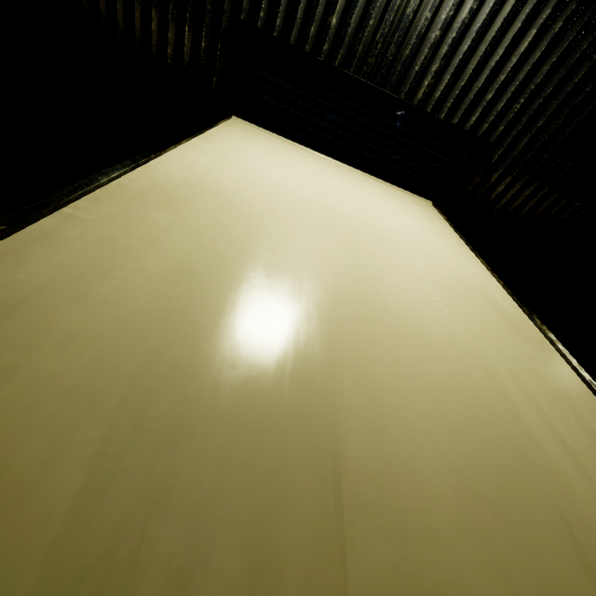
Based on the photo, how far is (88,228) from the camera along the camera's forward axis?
1.09 metres

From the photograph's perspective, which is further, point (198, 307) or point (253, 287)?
point (253, 287)

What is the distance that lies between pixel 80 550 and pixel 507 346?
72.9 inches

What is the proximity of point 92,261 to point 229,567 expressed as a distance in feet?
3.06

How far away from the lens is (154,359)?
80 cm

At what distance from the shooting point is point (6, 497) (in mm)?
508

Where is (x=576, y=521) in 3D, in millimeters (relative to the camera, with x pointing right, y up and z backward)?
(844, -678, -902)

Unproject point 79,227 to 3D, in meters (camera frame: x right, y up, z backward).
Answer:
(-0.79, 0.25, -1.08)

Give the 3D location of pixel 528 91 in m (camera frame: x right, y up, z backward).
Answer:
(2.36, 2.11, -3.05)

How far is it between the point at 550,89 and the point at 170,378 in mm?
4342

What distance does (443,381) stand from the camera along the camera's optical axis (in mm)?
1177

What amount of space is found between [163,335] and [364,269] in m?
1.14

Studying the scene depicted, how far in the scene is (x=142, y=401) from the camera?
71 cm

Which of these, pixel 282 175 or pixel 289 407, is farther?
pixel 282 175

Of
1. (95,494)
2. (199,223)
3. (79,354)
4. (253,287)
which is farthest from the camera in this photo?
(199,223)

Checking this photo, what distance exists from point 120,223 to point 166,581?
3.72ft

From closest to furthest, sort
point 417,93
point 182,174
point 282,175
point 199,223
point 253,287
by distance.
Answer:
point 253,287 → point 199,223 → point 182,174 → point 282,175 → point 417,93

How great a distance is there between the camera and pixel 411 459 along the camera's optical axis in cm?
85

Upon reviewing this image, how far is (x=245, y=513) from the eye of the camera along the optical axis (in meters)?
0.61

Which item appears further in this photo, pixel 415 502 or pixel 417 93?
pixel 417 93

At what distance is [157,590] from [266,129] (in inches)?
161

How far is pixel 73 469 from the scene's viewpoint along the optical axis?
566 millimetres

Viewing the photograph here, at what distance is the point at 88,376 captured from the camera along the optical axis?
70 cm
